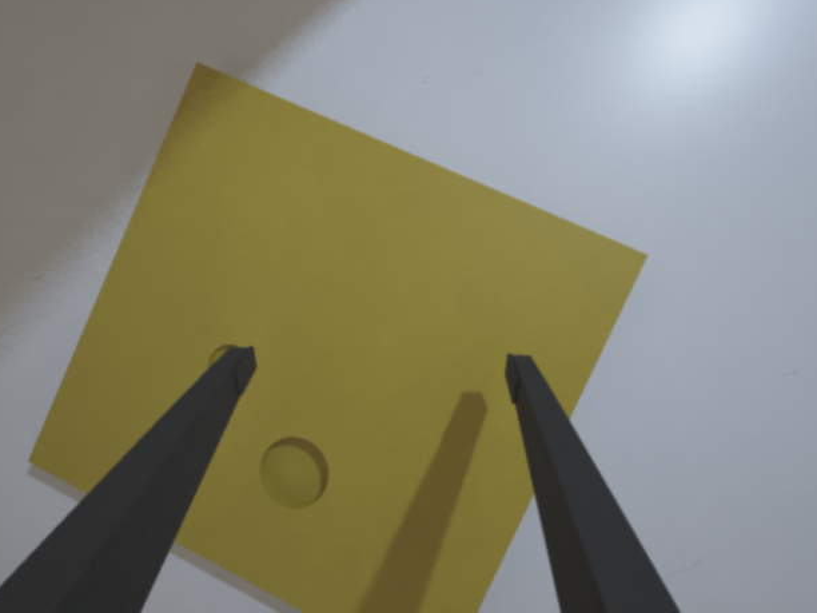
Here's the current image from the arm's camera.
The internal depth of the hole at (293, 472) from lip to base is 0.7 cm.
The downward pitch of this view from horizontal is 84 deg.
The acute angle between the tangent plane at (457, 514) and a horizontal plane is 0 deg.
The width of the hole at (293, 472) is 2.8 cm.
